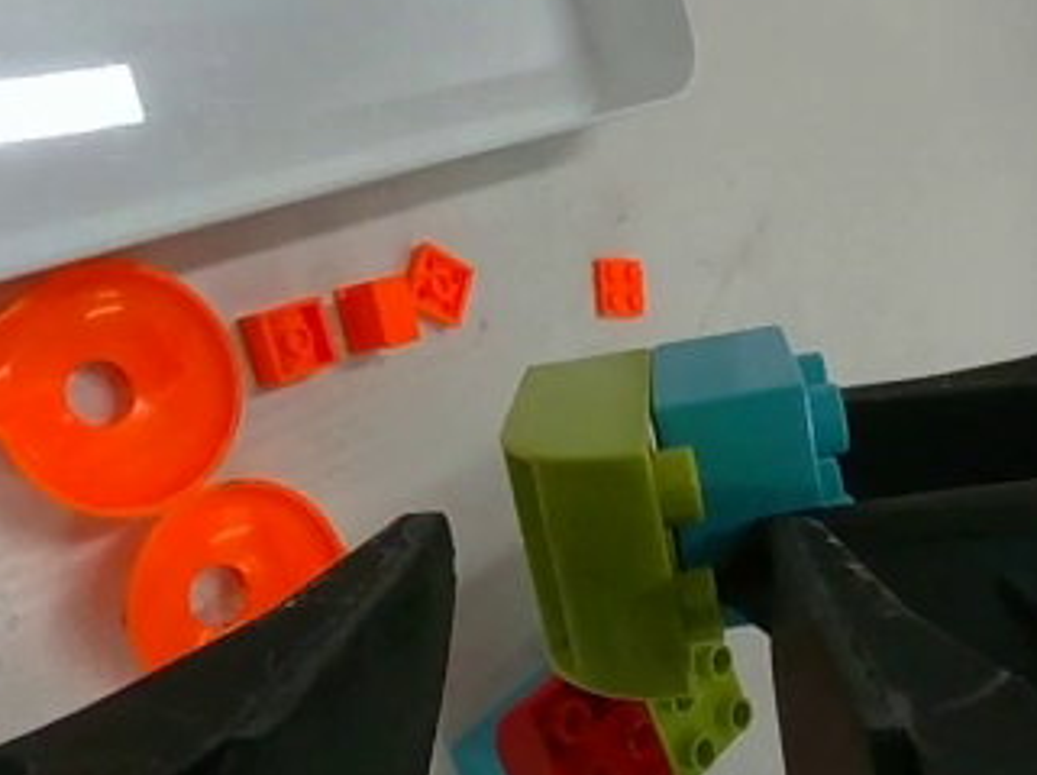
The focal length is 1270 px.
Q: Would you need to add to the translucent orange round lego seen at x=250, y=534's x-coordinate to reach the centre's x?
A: Yes
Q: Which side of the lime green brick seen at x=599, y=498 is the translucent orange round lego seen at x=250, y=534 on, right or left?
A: Left
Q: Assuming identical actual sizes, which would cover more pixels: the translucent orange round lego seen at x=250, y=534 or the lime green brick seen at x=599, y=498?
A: The lime green brick
